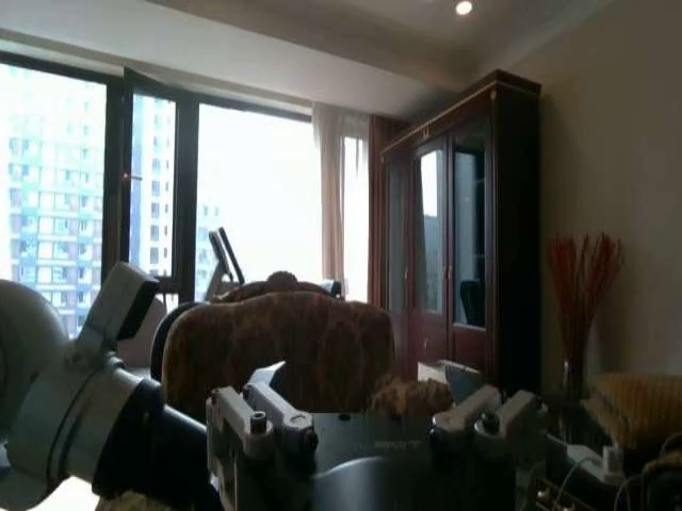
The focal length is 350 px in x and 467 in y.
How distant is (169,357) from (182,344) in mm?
57

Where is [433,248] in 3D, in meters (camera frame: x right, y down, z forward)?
(0.754, -0.081, 3.007)

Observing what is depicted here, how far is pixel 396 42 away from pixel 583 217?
1741 millimetres

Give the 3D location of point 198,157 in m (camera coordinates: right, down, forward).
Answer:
(-1.474, -0.780, 3.447)

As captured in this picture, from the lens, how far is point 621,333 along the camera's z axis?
2041 mm

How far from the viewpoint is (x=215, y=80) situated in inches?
132.86

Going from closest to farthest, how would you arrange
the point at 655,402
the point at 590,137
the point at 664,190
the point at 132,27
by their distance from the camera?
the point at 655,402 < the point at 664,190 < the point at 590,137 < the point at 132,27

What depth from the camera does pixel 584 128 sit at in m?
2.252

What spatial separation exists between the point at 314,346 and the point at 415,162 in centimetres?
211.9

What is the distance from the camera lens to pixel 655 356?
189.3 centimetres

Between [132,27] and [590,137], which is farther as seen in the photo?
[132,27]

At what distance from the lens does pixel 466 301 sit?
2.633m

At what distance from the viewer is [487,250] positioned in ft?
7.918

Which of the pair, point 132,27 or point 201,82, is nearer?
point 132,27

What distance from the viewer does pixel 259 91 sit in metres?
3.525

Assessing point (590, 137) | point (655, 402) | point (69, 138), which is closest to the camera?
point (655, 402)

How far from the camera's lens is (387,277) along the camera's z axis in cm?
370.4

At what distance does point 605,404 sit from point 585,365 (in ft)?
1.550

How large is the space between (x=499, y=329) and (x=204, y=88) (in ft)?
10.342

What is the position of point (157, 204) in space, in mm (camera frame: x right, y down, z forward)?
(-1817, -404, 3308)

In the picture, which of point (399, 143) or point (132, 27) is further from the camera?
point (399, 143)

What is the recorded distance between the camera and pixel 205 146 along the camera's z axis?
3479 millimetres

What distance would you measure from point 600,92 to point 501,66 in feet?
2.847
